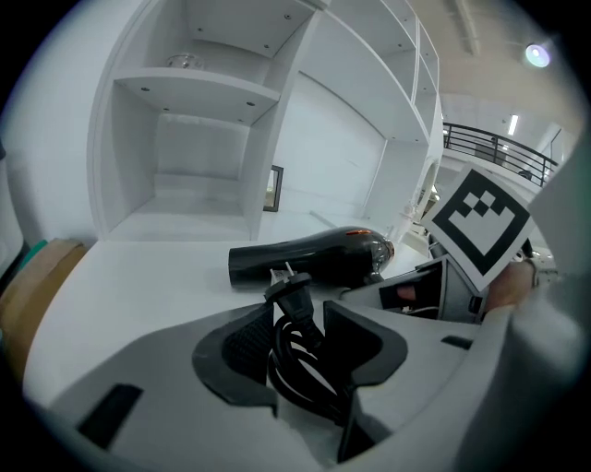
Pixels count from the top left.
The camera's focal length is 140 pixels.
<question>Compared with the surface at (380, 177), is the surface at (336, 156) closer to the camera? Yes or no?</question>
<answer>yes</answer>
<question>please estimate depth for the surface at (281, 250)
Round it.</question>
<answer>0.15m</answer>
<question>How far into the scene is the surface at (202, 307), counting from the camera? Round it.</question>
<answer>0.12m</answer>
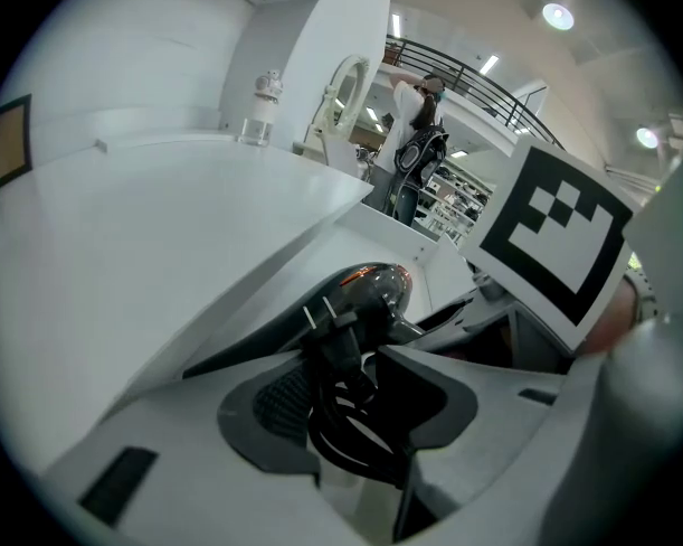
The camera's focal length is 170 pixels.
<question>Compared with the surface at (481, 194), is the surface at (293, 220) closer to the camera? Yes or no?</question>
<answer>yes</answer>
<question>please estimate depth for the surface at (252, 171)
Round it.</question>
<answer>0.17m</answer>
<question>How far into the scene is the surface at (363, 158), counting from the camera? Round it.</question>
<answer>1.09m</answer>
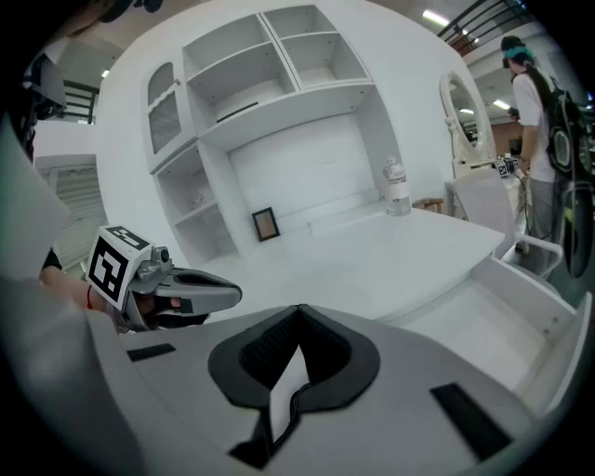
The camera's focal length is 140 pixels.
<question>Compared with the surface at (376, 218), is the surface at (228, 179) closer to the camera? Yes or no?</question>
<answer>no</answer>
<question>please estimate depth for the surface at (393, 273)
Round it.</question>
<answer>0.22m</answer>
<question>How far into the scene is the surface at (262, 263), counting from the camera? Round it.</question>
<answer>0.44m</answer>
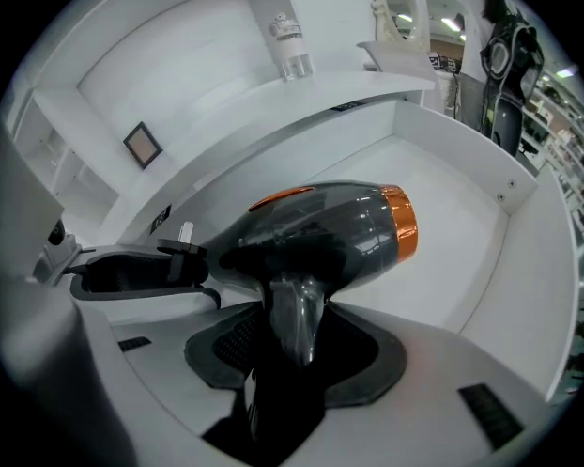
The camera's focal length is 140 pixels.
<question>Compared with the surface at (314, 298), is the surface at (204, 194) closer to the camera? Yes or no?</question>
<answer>no</answer>
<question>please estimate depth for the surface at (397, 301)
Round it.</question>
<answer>0.11m</answer>
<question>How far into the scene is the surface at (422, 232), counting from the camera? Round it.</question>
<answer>0.14m</answer>
